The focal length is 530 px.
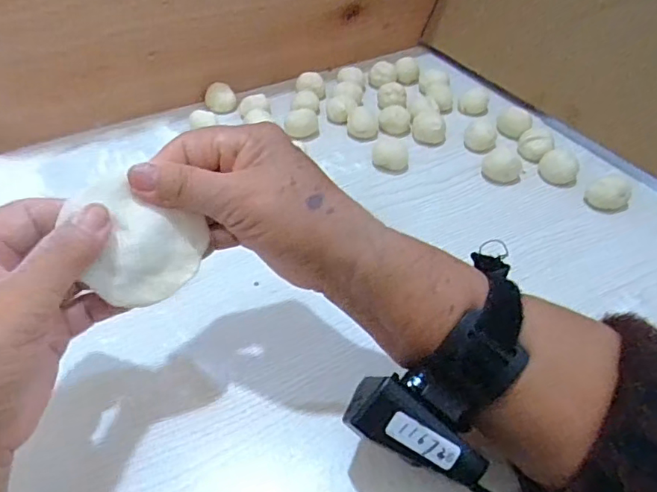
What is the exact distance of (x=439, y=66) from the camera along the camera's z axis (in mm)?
577

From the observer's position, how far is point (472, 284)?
0.867 ft

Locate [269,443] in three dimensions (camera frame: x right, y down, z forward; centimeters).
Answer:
(-3.5, 11.7, 31.3)

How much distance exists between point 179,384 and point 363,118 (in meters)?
0.297

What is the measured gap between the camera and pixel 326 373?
343 millimetres

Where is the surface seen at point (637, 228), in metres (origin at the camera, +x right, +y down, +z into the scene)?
(0.254, -0.014, 0.437)

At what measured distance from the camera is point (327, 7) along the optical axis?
0.545 metres

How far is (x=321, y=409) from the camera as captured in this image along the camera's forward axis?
32.6 centimetres

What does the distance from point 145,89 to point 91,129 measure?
0.064 m

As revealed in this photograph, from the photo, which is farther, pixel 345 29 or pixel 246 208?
pixel 345 29

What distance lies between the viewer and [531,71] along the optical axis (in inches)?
21.60

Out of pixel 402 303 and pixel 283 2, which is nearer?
pixel 402 303

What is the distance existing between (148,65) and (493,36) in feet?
1.185

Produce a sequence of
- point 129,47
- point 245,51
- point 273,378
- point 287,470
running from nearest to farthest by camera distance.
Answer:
point 287,470
point 273,378
point 129,47
point 245,51

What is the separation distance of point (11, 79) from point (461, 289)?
415 mm

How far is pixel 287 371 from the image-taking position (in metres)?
0.344

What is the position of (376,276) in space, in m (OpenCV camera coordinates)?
(0.023, 0.015, 0.258)

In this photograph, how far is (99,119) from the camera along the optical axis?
1.667 ft

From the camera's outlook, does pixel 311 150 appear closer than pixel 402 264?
No

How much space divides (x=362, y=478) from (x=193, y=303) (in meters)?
0.166

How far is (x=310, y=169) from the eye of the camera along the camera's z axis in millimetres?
270

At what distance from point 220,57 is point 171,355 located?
32.0 cm

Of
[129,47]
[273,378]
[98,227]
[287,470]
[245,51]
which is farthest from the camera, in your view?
[245,51]
